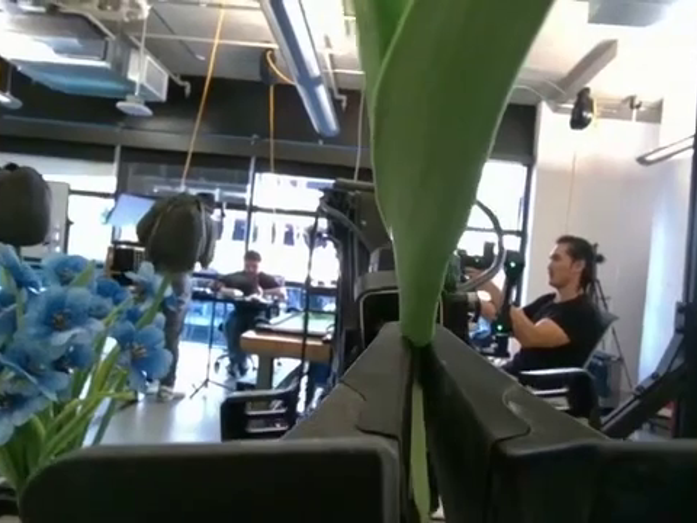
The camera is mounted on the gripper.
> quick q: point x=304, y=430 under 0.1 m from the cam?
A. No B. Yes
B. Yes
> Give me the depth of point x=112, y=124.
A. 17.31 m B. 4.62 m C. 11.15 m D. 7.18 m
B. 4.62 m
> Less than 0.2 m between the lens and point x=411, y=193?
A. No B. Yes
B. Yes
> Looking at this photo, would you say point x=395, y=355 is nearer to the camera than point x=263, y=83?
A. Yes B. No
A. Yes
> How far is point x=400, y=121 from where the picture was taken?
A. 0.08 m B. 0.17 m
A. 0.08 m
